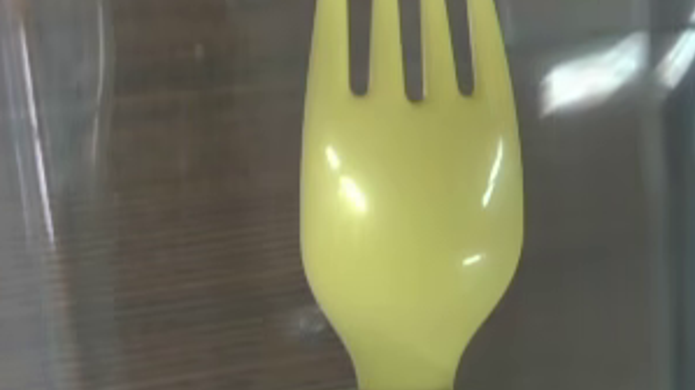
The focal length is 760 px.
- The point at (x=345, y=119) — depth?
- 9.2 centimeters.
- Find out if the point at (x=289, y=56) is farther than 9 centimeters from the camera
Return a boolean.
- True
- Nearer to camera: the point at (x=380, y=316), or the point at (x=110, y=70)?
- The point at (x=380, y=316).
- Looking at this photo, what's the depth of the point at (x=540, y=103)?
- 20.4 centimeters.
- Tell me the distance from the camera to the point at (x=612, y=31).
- 20.5 centimeters.
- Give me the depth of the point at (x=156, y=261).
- 19.2 centimeters.
